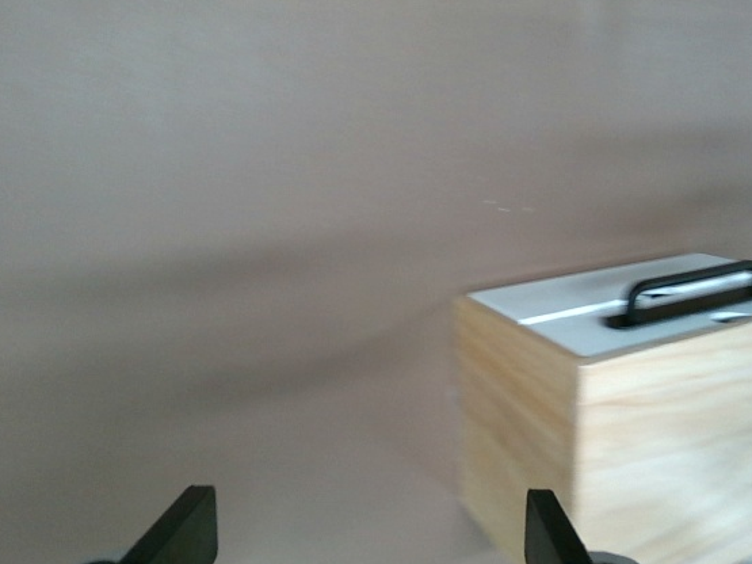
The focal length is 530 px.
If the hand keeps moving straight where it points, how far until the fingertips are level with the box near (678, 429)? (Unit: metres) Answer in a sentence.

Measured along the approach axis, the fingertips are short of the box near (678, 429) by 0.244 m.

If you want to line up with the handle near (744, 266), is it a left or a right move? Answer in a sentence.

With respect to the fingers, the handle near (744, 266) is located on the right.

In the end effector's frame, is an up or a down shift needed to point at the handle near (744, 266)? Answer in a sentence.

For pointing at the handle near (744, 266), the required vertical shift in the gripper frame is up.

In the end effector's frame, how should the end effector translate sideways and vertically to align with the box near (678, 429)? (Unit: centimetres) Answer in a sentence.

To center the box near (678, 429) on the tool axis, the gripper moves 22.4 cm to the right and 6.1 cm down.

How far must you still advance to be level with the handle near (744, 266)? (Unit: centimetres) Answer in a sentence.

To be level with the handle near (744, 266), the gripper must still advance 30.0 cm.

